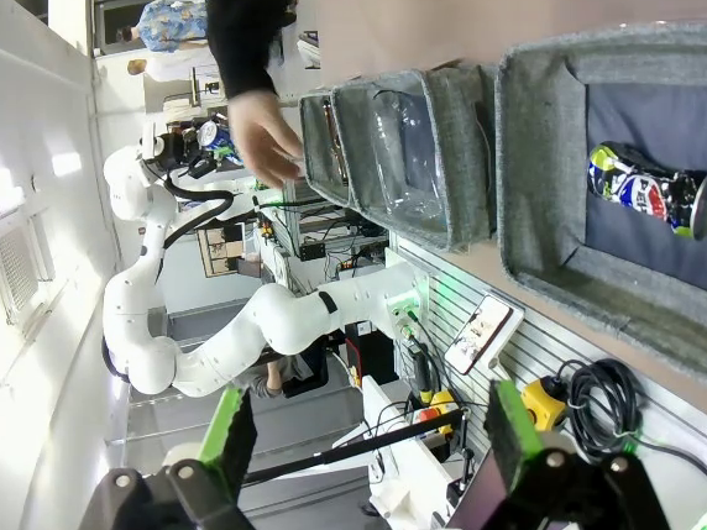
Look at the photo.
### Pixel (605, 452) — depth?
21 inches

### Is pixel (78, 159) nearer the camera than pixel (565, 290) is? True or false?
false

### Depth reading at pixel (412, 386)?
47 inches

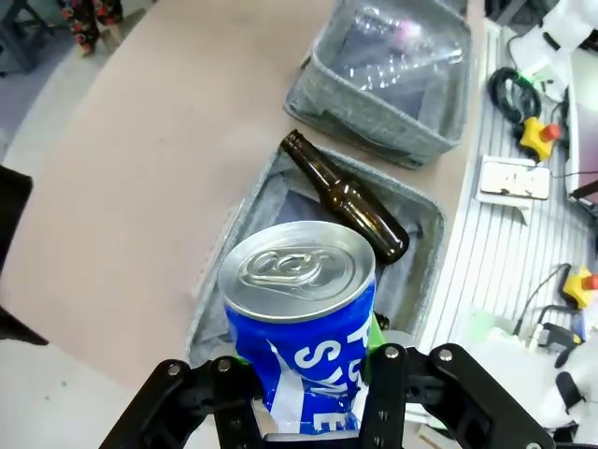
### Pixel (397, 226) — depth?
15 inches

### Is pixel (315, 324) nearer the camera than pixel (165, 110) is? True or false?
true

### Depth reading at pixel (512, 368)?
17 inches

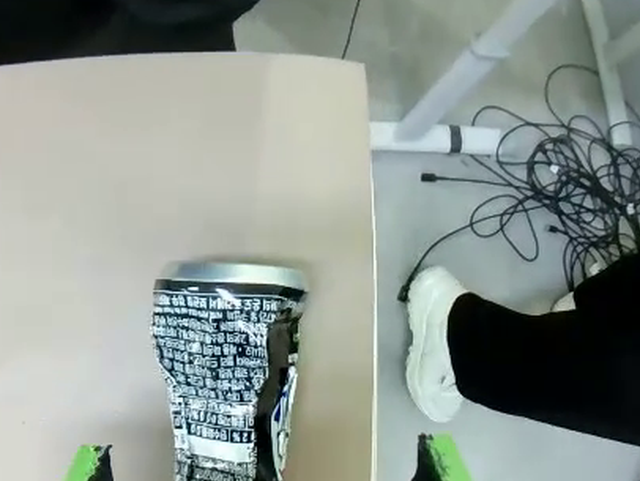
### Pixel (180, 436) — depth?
7 inches

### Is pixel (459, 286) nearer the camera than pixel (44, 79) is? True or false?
false

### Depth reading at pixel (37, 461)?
7 inches

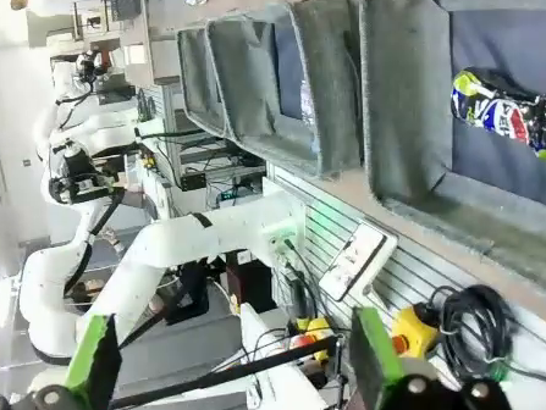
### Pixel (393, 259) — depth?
31 inches

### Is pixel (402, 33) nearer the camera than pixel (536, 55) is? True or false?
false

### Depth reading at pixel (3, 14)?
172 inches

